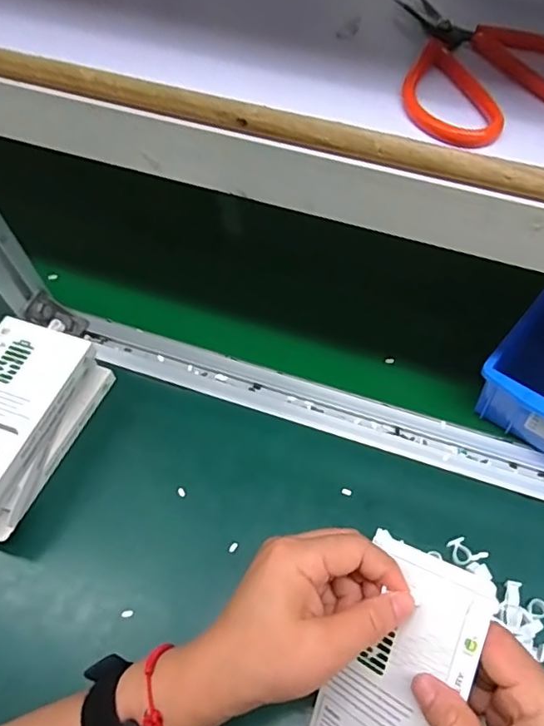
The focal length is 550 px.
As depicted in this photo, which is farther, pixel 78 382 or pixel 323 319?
pixel 323 319

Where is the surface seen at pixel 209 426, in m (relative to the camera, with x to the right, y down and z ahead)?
(-0.049, 0.051, 0.444)

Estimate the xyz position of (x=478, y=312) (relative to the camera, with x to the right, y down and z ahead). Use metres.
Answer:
(0.248, -0.060, 0.652)

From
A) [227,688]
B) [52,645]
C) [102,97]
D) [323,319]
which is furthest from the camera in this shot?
[323,319]

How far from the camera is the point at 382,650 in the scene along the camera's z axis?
288 mm

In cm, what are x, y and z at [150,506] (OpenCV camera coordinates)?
(-9.1, 10.9, 41.4)

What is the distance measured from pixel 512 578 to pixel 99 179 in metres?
0.57

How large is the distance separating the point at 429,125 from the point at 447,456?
0.24 metres

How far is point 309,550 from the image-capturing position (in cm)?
27.1

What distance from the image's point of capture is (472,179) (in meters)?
0.27

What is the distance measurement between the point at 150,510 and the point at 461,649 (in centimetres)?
24.5

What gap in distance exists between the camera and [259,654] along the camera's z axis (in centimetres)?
24.6

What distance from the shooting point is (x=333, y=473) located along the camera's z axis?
413mm

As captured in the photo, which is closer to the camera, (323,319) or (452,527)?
(452,527)

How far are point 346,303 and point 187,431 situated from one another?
0.34 meters

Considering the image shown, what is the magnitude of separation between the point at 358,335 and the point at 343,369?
0.05m

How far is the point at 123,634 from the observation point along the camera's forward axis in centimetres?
36.2

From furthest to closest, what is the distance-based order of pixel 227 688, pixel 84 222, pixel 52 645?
pixel 84 222
pixel 52 645
pixel 227 688

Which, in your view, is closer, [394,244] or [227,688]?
[227,688]

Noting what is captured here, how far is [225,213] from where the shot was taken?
695mm

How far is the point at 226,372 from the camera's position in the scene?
0.49 metres

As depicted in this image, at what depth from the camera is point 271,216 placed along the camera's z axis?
2.301ft

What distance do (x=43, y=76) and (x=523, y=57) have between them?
0.826 feet
